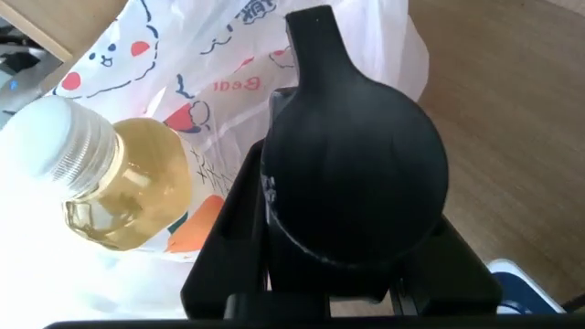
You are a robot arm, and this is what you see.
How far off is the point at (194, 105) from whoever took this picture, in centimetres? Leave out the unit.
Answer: 29.9
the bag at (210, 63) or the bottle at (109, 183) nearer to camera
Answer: bottle
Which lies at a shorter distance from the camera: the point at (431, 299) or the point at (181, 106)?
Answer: point at (431, 299)
